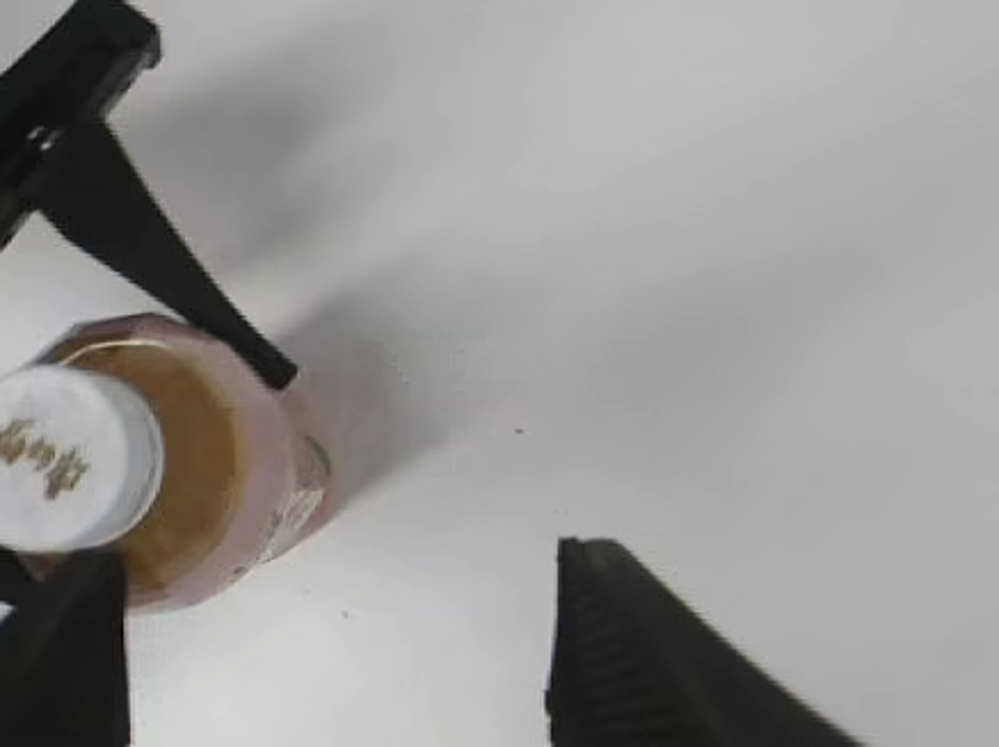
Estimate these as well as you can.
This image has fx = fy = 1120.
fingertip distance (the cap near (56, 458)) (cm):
7.5
